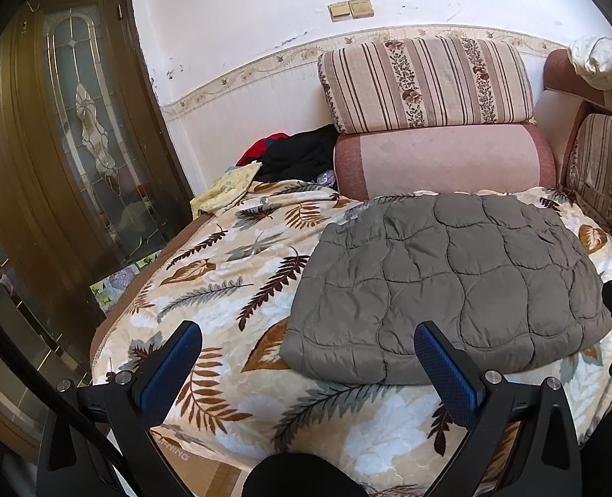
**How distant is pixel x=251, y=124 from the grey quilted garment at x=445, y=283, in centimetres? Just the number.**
109.9

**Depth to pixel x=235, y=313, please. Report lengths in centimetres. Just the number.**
46.9

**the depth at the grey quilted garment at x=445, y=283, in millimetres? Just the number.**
279

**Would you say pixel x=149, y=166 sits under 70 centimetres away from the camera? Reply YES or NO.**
NO

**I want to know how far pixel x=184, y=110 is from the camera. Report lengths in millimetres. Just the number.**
1101

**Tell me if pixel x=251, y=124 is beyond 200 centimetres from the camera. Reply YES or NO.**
NO

